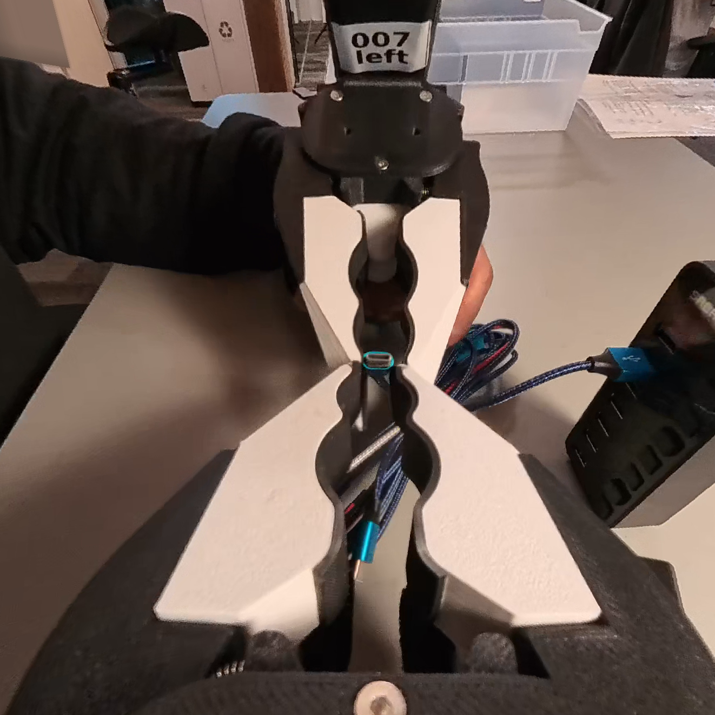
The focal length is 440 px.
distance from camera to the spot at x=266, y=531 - 7.5 cm
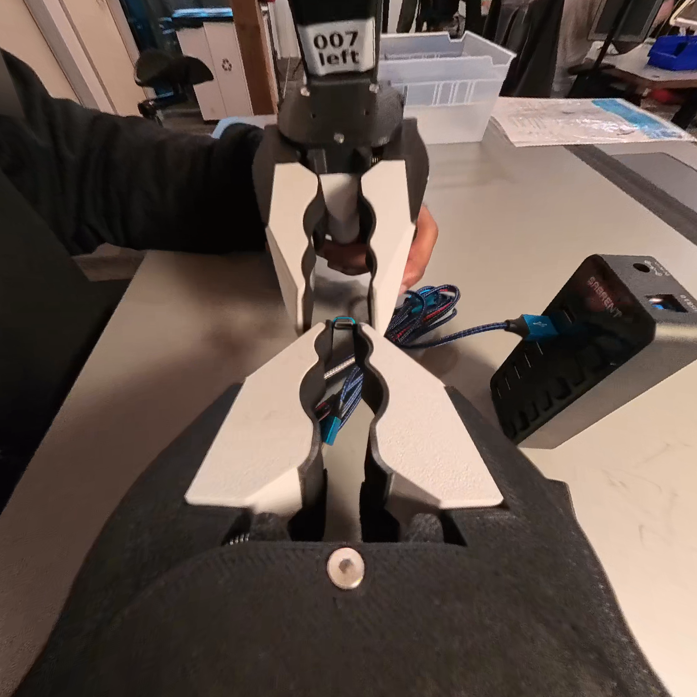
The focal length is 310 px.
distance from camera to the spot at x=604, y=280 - 12.8 cm
